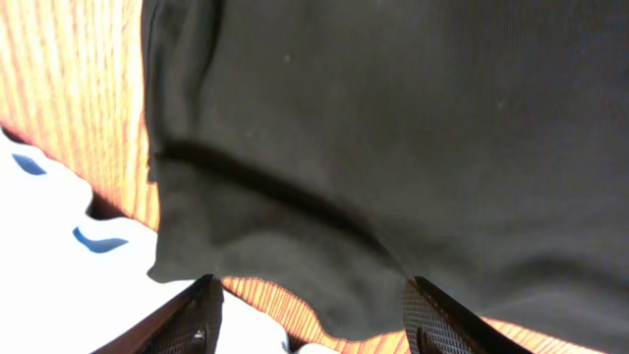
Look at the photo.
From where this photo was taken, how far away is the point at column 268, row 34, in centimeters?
roughly 14.2 cm
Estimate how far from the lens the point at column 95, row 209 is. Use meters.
roughly 0.219 m
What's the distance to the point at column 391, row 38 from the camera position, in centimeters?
roughly 13.3 cm
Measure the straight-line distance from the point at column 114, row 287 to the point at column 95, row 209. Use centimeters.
roughly 7.6 cm
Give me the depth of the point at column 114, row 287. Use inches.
roughly 10.1 in
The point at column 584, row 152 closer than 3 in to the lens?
no
